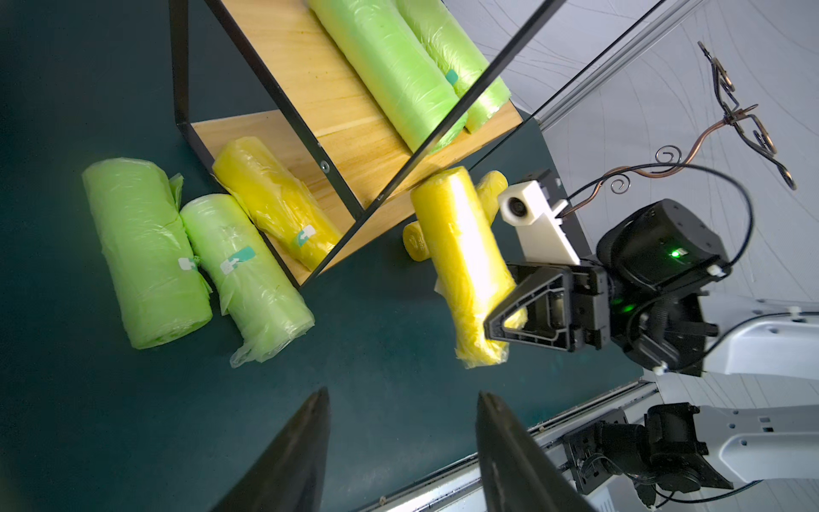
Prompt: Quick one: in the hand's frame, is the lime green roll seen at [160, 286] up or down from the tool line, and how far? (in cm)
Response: down by 2.8

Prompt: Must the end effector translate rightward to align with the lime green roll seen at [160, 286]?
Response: No

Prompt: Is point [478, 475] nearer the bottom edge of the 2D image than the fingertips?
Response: Yes

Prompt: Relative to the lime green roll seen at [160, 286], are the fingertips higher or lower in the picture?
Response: Lower

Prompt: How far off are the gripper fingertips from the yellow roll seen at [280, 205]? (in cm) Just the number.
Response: 22.0

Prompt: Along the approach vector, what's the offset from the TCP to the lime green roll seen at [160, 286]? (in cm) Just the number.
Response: 10.8

